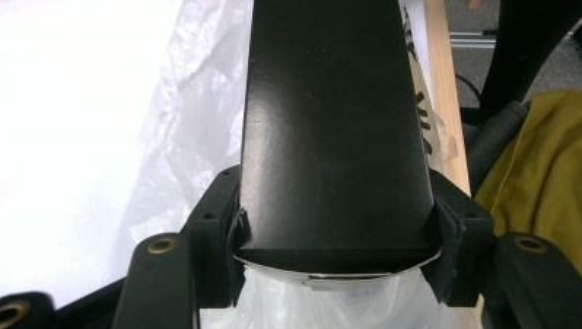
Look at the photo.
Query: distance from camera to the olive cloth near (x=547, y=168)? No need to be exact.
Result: Maybe 29 cm.
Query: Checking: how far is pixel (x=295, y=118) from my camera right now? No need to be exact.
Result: Depth: 9 cm.
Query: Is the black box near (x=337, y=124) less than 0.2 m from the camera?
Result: Yes
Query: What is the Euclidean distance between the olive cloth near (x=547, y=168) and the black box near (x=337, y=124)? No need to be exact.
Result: Close to 30 cm.
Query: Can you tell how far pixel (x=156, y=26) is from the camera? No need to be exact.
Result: The depth is 35 cm.
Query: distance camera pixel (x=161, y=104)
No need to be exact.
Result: Pixel (x=161, y=104) sits about 30 cm away.
